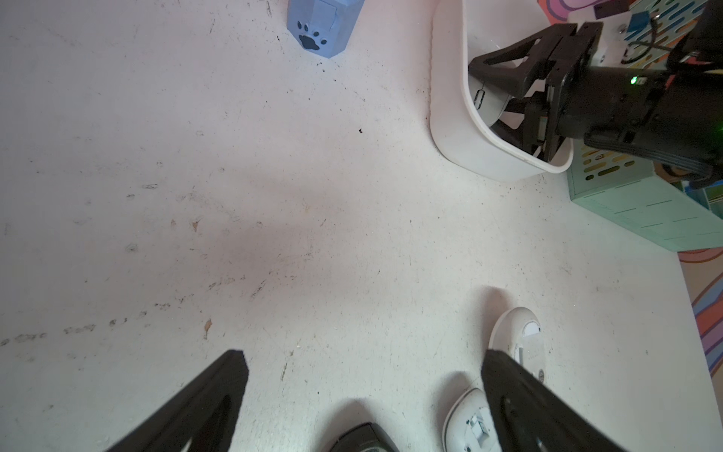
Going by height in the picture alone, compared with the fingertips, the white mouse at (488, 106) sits higher.
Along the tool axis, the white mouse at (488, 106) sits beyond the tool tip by 250 millimeters.
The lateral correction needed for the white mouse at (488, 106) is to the right.
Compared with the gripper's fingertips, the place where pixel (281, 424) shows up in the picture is lower.
